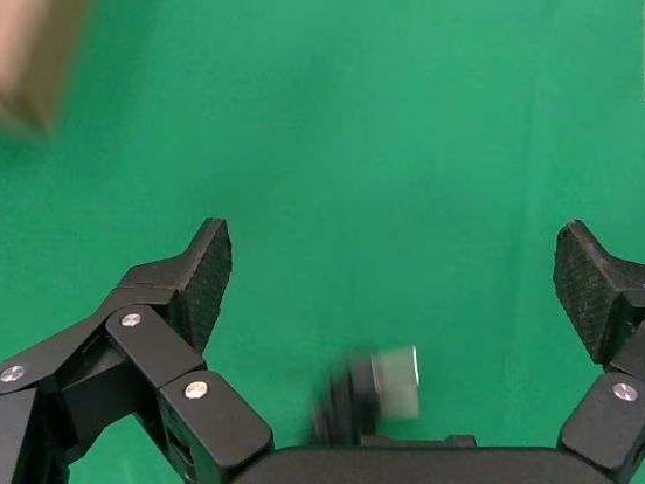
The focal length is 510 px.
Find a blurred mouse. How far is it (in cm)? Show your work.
Location: (370, 393)
Opposite edges: (321, 398), (418, 394)
Size in the image = sqrt((418 - 321)**2 + (398 - 394)**2) = 97 px
Real size ~ 5.3 cm
Distance from the camera = focal length * real size / size in the image = 510 * 5.3 / 97 = 27.9 cm
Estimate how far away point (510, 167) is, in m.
0.310
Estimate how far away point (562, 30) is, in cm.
33.1
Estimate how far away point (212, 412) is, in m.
0.083
